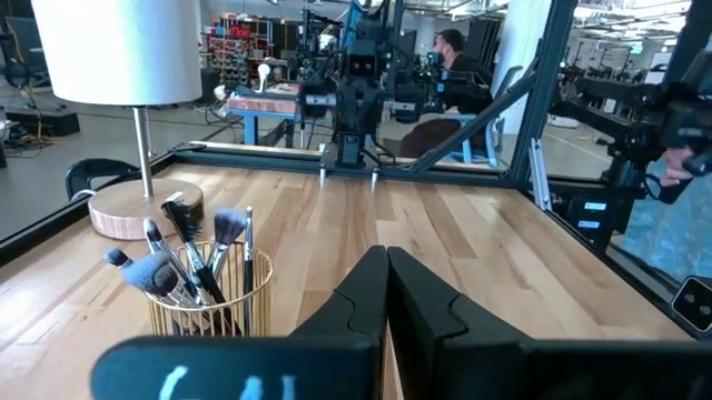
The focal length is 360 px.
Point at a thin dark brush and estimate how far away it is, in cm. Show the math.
Pixel: (230, 220)
Edge pixels: (230, 209), (230, 243)
Apparent size = 243 - 209 = 34 px
Real size ≈ 2.4 cm
Depth = focal length · real size / apparent size = 360 · 2.4 / 34 = 25.4 cm
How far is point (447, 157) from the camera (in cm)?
81.8
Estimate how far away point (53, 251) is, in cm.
40.8
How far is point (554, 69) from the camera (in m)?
0.659
